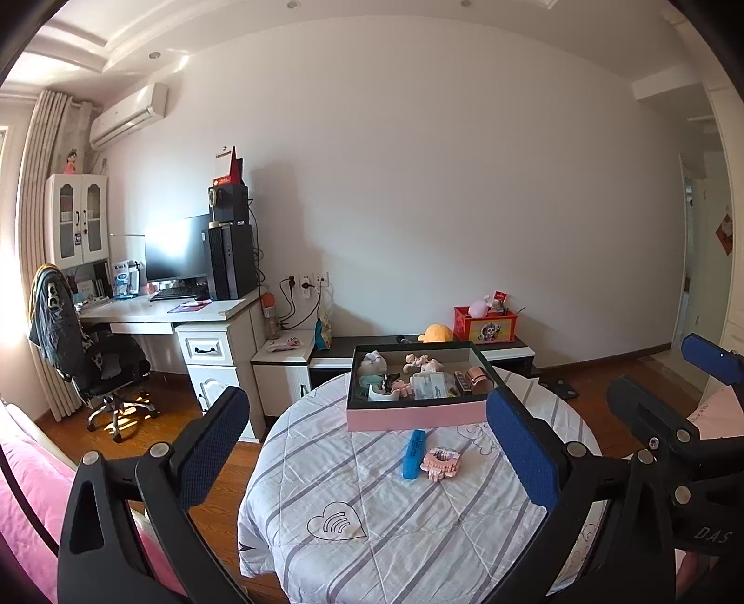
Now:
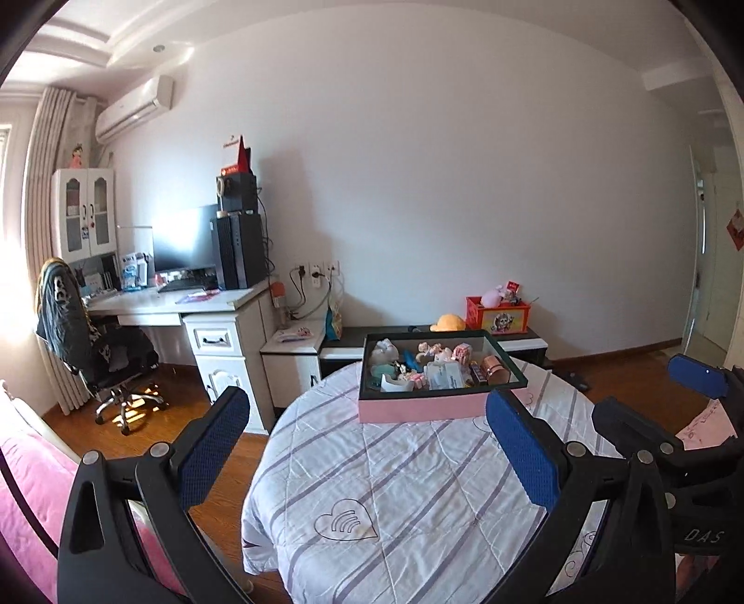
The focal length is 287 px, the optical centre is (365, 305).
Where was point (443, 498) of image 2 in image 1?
[428, 500]
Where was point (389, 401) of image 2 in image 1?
[376, 410]
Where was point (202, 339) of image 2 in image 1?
[194, 349]
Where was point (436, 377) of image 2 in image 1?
[421, 387]
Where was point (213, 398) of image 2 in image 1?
[205, 406]
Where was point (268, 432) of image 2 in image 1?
[259, 441]
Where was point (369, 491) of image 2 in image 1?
[358, 495]
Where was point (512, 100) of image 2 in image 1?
[501, 112]
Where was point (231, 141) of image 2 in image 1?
[223, 152]
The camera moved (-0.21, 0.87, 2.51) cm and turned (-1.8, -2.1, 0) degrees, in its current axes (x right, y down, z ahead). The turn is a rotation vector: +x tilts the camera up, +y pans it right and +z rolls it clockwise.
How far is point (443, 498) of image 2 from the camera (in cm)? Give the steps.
Match in image 1: (428, 500)
Lens distortion: too large to triangulate
Estimated depth ~ 27.8 cm
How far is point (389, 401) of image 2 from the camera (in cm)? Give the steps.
Match in image 1: (376, 410)
Lens distortion: small
Without the rotation = (376, 410) rotated by (1.8, 2.1, 0) degrees = (386, 400)
Parallax in x = 386 - 389 = -3 px, too small to triangulate
Estimated depth ~ 42.3 cm
